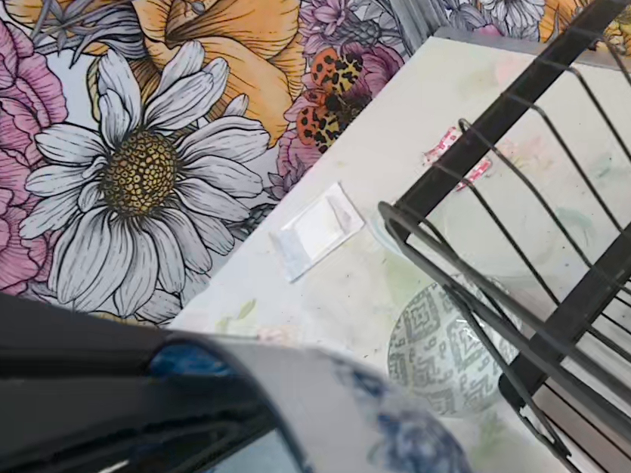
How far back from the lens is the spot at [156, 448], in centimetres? Approx. 12.5 centimetres
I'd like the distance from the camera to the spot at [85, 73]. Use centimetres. Approx. 66.0 centimetres
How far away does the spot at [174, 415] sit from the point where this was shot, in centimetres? Approx. 11.8 centimetres
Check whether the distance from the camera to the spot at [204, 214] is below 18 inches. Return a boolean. False
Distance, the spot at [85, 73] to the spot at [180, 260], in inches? Approx. 9.7 inches
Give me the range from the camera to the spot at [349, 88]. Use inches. Approx. 32.5 inches
